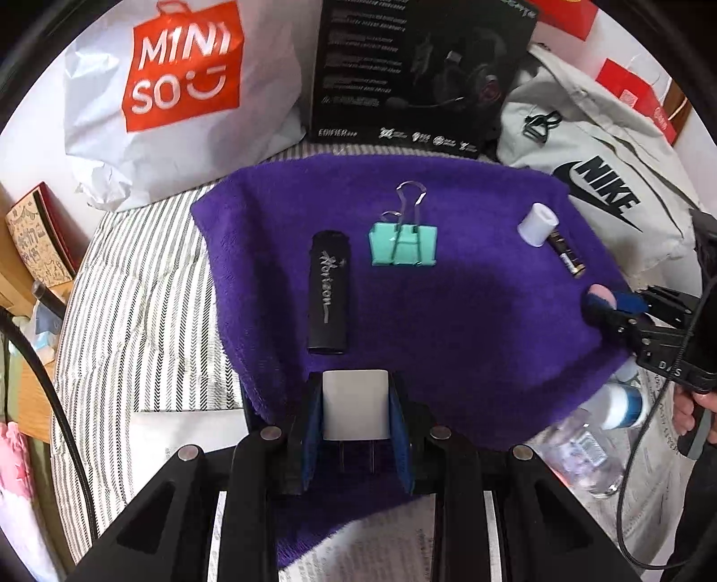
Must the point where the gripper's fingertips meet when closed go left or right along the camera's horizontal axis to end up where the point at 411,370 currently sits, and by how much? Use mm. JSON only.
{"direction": "right", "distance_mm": 31}

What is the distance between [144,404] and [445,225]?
24.5cm

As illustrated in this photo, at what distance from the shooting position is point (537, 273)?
0.196 metres

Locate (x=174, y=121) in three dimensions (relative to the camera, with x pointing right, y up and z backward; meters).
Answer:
(-0.122, 0.128, -0.123)

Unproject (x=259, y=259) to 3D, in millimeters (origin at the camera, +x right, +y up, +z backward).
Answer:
(-53, 29, -146)

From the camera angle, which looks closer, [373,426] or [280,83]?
[373,426]

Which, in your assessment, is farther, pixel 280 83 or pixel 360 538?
pixel 280 83

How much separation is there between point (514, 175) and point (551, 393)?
0.693 feet

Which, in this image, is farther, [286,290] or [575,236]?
[575,236]

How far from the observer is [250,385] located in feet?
0.332

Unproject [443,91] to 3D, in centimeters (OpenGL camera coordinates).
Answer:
(9.1, 22.4, -20.2)

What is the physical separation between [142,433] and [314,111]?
29.5 centimetres

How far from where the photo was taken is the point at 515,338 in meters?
0.162

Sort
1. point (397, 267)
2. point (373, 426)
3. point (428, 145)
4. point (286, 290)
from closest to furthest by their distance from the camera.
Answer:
1. point (373, 426)
2. point (286, 290)
3. point (397, 267)
4. point (428, 145)

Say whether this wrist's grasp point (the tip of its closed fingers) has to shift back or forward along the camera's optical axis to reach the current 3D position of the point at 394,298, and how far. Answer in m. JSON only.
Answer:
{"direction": "forward", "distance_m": 0.034}

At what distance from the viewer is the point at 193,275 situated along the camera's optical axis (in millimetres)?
163

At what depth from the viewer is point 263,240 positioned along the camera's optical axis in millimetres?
157

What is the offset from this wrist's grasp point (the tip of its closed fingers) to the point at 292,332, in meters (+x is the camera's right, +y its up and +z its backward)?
(-0.032, 0.023, -0.013)

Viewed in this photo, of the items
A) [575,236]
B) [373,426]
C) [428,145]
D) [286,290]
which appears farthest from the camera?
[428,145]

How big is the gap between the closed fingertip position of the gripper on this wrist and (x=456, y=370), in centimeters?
6.1

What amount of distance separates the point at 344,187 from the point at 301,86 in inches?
4.99

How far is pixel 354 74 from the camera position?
0.183m

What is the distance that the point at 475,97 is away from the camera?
20.6 centimetres

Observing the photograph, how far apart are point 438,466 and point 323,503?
2.73 inches

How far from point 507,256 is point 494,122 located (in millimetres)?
185

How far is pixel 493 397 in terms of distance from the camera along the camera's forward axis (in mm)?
141

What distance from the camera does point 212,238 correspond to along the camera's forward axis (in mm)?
143
